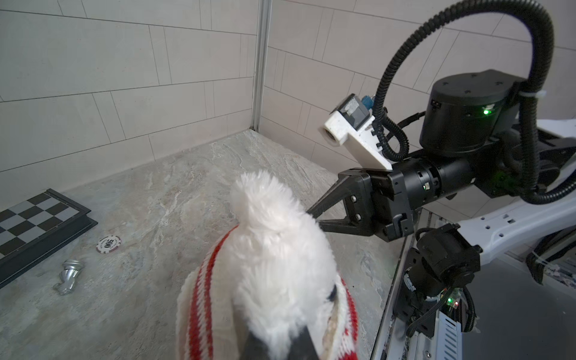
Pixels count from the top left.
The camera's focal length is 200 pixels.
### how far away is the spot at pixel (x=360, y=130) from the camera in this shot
About 21.7 centimetres.

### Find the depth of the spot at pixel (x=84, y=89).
About 46.0 centimetres.

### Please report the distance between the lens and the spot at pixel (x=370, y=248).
About 51.2 centimetres.

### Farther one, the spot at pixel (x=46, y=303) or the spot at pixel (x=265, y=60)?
The spot at pixel (x=265, y=60).

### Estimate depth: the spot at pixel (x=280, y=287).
About 7.4 centimetres.

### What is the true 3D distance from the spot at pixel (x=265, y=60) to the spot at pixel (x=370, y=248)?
About 75.1 centimetres.

